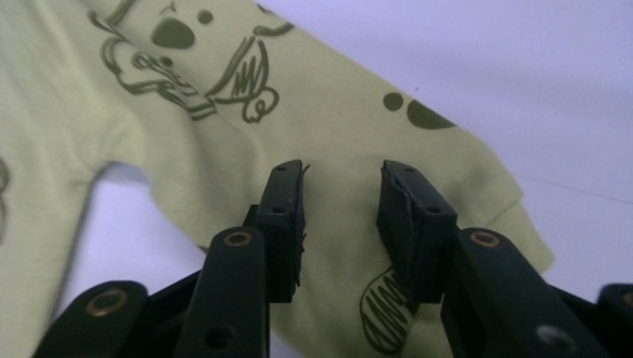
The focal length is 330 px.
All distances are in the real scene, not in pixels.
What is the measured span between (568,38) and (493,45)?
2.9cm

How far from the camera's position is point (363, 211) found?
0.312ft

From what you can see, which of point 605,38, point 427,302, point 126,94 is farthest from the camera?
point 605,38

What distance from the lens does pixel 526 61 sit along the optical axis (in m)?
0.122

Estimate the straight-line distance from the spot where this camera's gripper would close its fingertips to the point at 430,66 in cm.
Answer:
6.1

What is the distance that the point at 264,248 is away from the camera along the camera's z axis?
0.215ft

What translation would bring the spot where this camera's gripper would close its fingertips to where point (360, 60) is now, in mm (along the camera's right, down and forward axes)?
(8, -52, 11)

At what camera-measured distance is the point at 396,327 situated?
0.283 feet

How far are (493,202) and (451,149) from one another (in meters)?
0.019

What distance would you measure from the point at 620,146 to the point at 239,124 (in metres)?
0.133

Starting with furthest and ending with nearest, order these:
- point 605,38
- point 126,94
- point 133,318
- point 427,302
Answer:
point 605,38, point 126,94, point 427,302, point 133,318

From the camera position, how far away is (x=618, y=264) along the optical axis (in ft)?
0.349

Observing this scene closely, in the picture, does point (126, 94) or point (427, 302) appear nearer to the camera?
point (427, 302)

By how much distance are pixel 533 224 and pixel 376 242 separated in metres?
0.060

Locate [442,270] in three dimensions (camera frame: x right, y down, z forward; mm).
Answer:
(28, 20, 72)

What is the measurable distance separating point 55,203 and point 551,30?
181mm

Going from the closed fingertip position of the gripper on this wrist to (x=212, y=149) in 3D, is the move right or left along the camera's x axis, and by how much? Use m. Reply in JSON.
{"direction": "left", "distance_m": 0.039}

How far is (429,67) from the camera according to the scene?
0.122m

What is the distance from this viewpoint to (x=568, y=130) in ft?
0.382

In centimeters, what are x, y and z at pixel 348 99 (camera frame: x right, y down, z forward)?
(1.0, -2.5, 10.1)

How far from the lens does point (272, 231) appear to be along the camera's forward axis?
72mm

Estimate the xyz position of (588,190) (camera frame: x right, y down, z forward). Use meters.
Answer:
(0.095, 0.004, 0.111)

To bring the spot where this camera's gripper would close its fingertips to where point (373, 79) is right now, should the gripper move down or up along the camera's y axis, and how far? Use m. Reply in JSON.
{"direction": "up", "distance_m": 0.041}

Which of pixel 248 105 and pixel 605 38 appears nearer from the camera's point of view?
pixel 248 105

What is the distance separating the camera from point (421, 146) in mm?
98

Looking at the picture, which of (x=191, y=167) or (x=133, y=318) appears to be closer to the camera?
(x=133, y=318)

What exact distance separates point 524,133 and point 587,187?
27 millimetres
